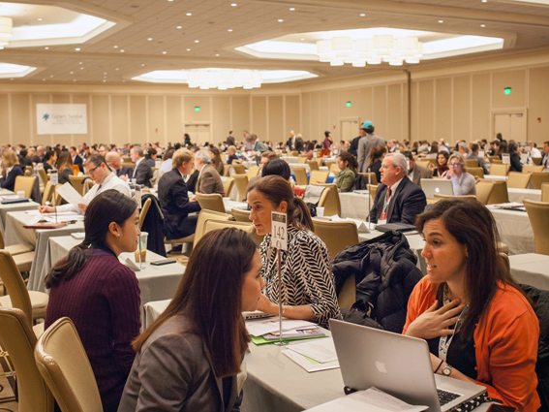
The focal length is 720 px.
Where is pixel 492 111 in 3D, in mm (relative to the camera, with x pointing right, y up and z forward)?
(7045, 3038, 23296)

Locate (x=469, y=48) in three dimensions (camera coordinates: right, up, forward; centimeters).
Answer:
(573, 462, 2122)

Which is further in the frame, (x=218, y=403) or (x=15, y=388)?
(x=15, y=388)

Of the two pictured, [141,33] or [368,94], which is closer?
[141,33]

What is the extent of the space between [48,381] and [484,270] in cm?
140

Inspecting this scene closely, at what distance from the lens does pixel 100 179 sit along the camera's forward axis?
7.32 m

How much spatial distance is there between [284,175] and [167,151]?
7.65 meters

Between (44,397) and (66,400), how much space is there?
594mm

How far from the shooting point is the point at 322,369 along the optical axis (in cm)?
255

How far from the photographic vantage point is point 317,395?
2328 millimetres

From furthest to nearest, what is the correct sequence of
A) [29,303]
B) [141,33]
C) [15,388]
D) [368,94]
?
[368,94] > [141,33] > [15,388] > [29,303]

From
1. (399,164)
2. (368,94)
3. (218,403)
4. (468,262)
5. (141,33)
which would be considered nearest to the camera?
(218,403)

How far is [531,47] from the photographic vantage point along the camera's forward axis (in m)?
20.3

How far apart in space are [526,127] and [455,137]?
3.02 meters

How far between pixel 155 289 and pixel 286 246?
68.3 inches

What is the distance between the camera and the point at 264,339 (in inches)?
114

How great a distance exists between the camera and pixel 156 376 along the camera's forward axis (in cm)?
182

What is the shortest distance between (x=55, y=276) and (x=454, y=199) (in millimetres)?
1604

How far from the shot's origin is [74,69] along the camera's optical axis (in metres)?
24.0

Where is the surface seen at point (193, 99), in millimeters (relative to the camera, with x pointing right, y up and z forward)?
(-3835, 5020, 33766)

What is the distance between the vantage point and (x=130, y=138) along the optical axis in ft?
107

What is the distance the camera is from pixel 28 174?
1497cm

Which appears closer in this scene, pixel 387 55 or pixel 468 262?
pixel 468 262
